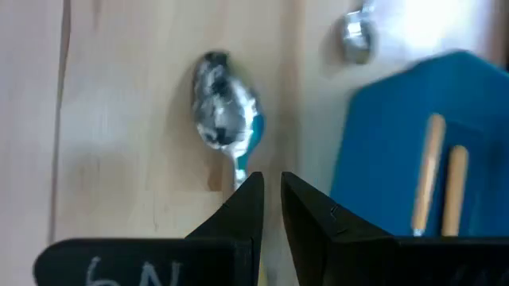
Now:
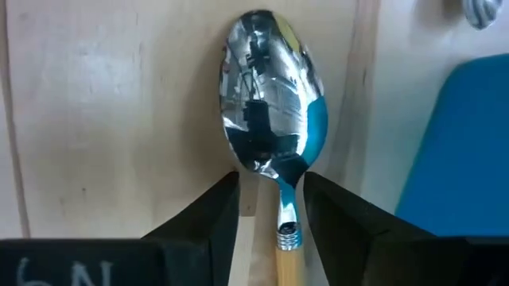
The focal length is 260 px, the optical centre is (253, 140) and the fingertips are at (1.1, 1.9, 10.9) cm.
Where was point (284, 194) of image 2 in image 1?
[240, 164]
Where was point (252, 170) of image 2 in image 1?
[216, 151]
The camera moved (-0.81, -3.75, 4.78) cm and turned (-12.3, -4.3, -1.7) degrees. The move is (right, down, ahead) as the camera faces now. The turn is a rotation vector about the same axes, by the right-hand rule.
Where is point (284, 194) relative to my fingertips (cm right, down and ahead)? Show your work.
Match in image 1: (240, 164)
Lens distortion: small
Corrected for the turn = (240, 164) rotated by (12.3, 4.3, 1.7) degrees = (260, 108)
Disparity in y = 108 - 194 = -86 px
Pixels from centre = 108 - 140 = -32 px
Depth = (focal length × move down - pixels from centre × move ahead) / disparity = (260 × (-3.75) - (-32) × 4.78) / (-86) = (-975 - (-152.96)) / (-86) = -822.04 / (-86) = 9.6 cm
Right of the camera = (x - centre x) × depth / focal length = (284 - 253) × 9.6 / 260 = 1.1 cm
Down from the camera = (y - centre y) × depth / focal length = (194 - 140) × 9.6 / 260 = 2.0 cm
From the fingertips = (right, down, depth) - fingertips = (1.1, 2.0, 9.6) - (1.1, 1.9, 10.9) = (0.0, 0.1, -1.3) cm
If I closed now, would that point be between the fingertips? yes
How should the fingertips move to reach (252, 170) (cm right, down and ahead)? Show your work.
Match in image 1: (216, 151)
Lens distortion: small
Corrected for the turn = (216, 151) rotated by (12.3, 4.3, 1.7) degrees = (236, 94)
Disparity in y = 94 - 170 = -76 px
Pixels from centre = 94 - 140 = -46 px
Depth = (focal length × move down - pixels from centre × move ahead) / disparity = (260 × (-3.75) - (-46) × 4.78) / (-76) = (-975 - (-219.88)) / (-76) = -755.12 / (-76) = 9.9 cm
Right of the camera = (x - centre x) × depth / focal length = (252 - 253) × 9.9 / 260 = 0.0 cm
Down from the camera = (y - centre y) × depth / focal length = (170 - 140) × 9.9 / 260 = 1.1 cm
From the fingertips = (right, down, depth) - fingertips = (0.0, 1.1, 9.9) - (1.1, 1.9, 10.9) = (-1.1, -0.8, -1.0) cm
If I closed now, would that point be between the fingertips? yes
